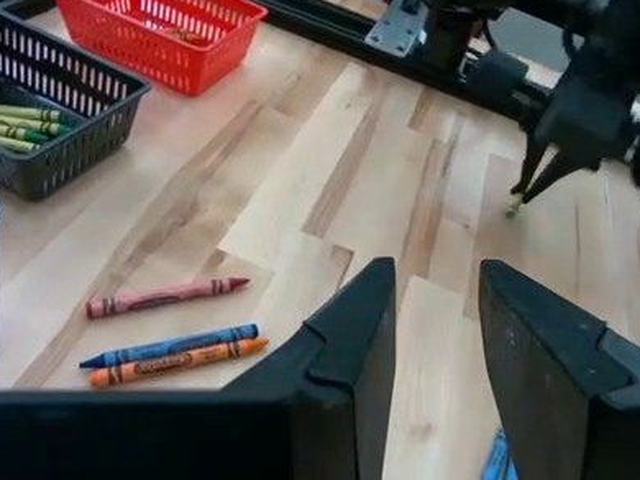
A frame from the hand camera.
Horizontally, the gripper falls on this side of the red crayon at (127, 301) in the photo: right
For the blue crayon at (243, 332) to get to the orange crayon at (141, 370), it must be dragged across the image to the left.
